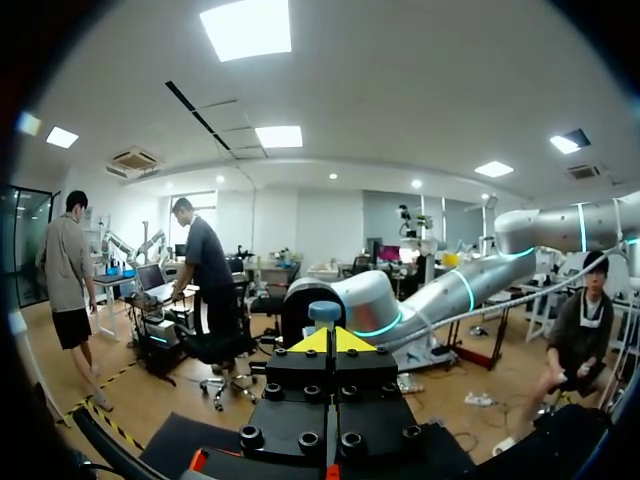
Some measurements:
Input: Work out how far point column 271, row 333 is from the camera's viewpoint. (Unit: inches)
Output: About 93.3 in.
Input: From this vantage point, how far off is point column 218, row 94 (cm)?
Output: Maybe 144.4 cm.
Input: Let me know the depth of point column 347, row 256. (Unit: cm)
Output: Roughly 500.6 cm from the viewpoint.
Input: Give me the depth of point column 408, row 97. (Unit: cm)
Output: Roughly 163.0 cm from the viewpoint.
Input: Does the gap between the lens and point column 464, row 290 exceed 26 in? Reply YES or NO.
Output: NO
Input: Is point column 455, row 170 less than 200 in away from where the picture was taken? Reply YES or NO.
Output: YES
